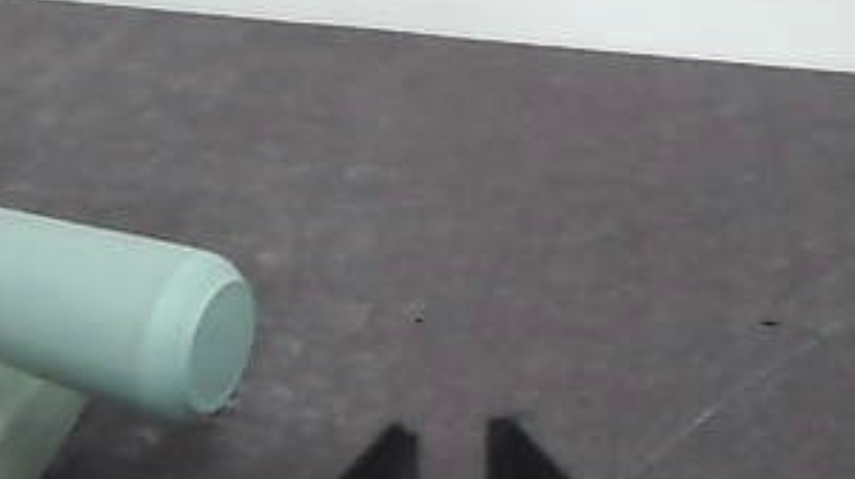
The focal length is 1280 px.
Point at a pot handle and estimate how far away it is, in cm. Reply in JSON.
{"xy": [143, 320], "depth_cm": 22.5}
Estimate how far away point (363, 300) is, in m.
0.466
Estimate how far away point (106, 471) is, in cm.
36.9
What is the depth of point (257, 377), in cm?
41.7
